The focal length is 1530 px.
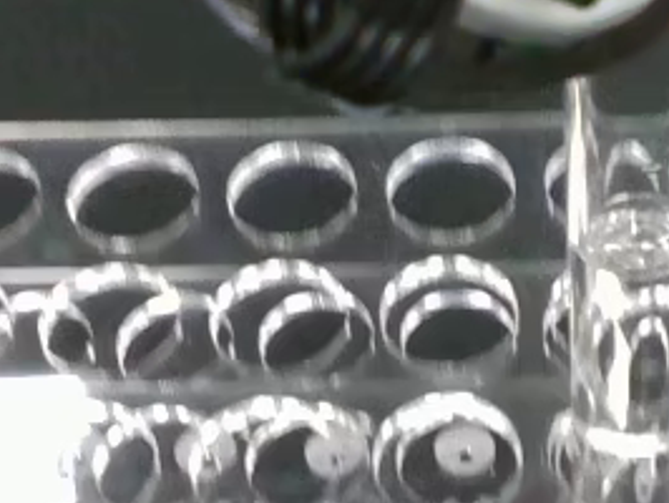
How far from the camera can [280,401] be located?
231 mm

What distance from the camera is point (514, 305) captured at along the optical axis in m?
0.235

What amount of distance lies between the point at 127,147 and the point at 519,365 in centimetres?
7.0

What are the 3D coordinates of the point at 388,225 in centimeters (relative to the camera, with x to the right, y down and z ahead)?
(0.8, -0.4, 23.6)

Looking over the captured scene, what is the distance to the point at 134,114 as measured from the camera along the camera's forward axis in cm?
35.4

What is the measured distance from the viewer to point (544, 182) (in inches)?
9.37

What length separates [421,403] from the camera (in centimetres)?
22.9

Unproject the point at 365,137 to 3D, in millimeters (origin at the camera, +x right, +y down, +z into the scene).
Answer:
(5, -18, 238)

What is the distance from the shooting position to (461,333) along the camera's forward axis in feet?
0.805

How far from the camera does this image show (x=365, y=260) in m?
0.234

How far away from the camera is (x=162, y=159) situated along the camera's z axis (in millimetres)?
245
